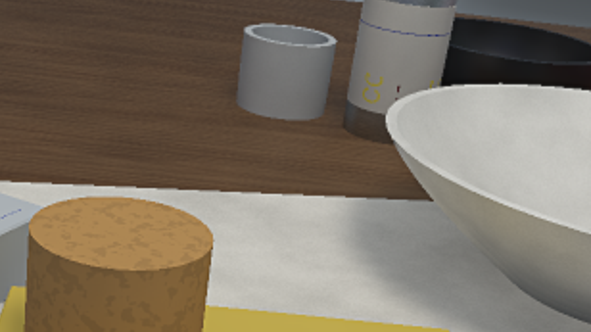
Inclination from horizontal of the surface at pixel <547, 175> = 40 degrees
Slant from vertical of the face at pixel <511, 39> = 9 degrees
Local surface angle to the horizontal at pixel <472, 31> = 83 degrees
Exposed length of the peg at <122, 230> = 36 mm
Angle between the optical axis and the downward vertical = 72 degrees
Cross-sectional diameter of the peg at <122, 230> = 48 mm
